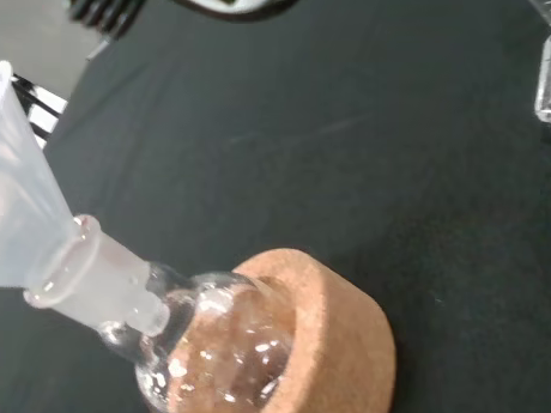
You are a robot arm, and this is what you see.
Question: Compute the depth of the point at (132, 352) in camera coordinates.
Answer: 203 mm or so.

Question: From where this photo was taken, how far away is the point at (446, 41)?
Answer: That's 287 mm.

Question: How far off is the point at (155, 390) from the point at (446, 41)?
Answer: Around 174 mm.

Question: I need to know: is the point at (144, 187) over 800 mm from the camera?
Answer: No

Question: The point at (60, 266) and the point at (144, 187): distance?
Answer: My estimate is 285 mm.

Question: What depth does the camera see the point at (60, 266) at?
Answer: Approximately 182 mm.

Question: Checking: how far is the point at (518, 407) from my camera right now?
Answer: Its depth is about 170 mm.

